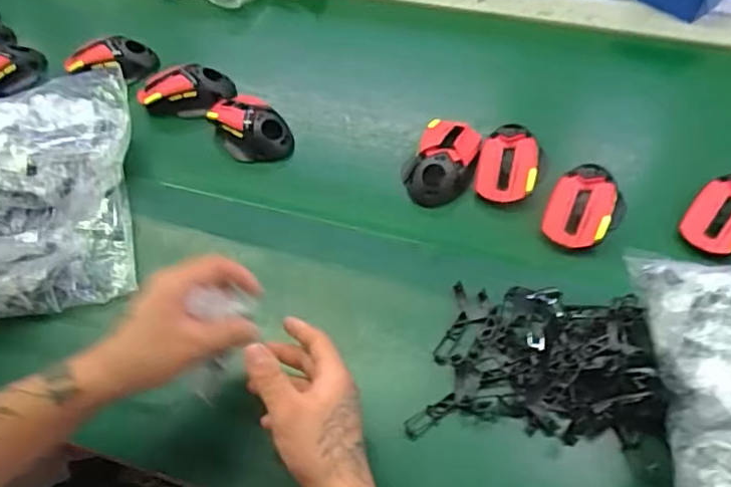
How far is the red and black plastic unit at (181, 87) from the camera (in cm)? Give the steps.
Opposite edges: (136, 93), (237, 92)
Real size ≈ 12.9 cm
Size in the image = √((237 - 136)² + (93 - 92)²) = 101 px
Focal length ≈ 600 px
Depth = focal length · real size / size in the image = 600 · 12.9 / 101 = 76.6 cm
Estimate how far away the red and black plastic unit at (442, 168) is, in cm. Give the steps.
Opposite edges: (463, 122), (423, 207)
Real size ≈ 10.8 cm
Size in the image = √((463 - 423)² + (207 - 122)²) = 94 px
Depth = focal length · real size / size in the image = 600 · 10.8 / 94 = 68.9 cm
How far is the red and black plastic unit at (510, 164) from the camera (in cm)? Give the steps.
Opposite edges: (506, 124), (506, 204)
Real size ≈ 9.1 cm
Size in the image = 204 - 124 = 80 px
Depth = focal length · real size / size in the image = 600 · 9.1 / 80 = 68.2 cm
